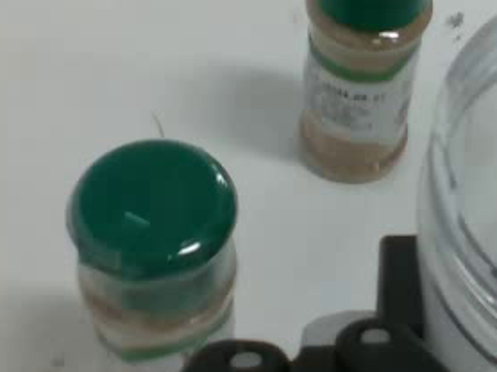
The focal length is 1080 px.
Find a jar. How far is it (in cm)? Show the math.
Pixel: (151, 215)
Edge pixels: (82, 295), (235, 267)
Apparent span = √((235 - 82)² + (295 - 267)²) = 156 px
Physical span ≈ 3.6 cm
Depth = focal length × physical span / apparent span = 1080 × 3.6 / 156 = 24.9 cm
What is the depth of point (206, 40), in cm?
40.2
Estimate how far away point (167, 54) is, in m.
0.396
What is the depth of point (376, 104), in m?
0.340
